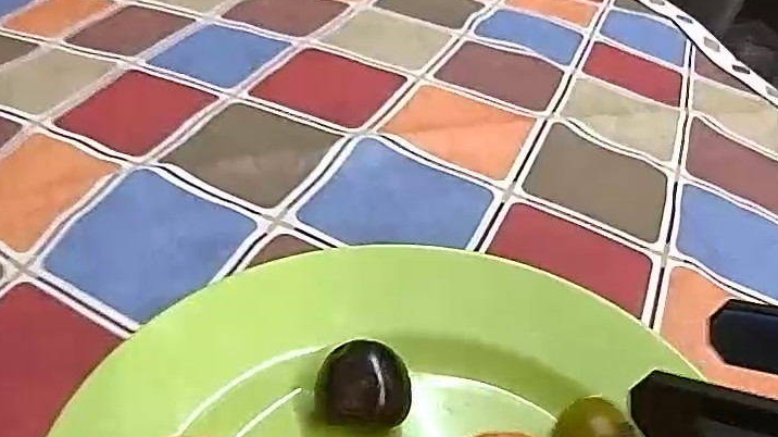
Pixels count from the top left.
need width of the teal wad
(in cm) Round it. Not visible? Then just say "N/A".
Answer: N/A
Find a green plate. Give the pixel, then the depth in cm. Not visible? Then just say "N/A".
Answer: 203,409, 19 centimeters
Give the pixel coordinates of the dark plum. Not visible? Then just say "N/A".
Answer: 363,384
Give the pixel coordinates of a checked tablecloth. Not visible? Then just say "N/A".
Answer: 182,125
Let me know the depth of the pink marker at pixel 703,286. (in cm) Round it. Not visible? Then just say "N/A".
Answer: N/A
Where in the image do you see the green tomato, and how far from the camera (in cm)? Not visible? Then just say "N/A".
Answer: 594,436, 18 centimeters
